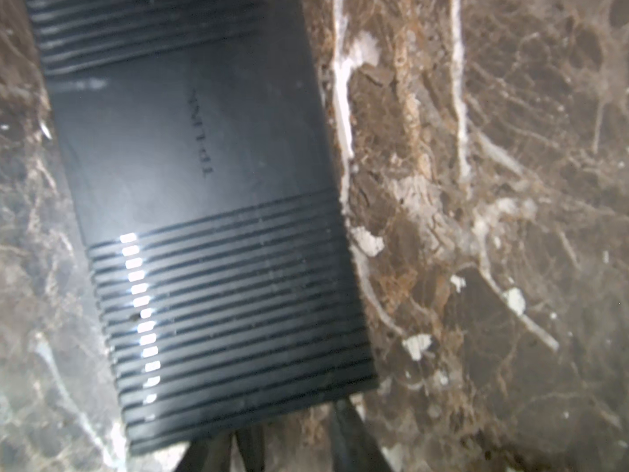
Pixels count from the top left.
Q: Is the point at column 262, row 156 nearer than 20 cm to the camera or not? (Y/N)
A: Y.
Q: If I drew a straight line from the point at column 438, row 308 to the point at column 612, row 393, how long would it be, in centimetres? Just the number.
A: 7.6
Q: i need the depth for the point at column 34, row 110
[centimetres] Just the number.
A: 8.7
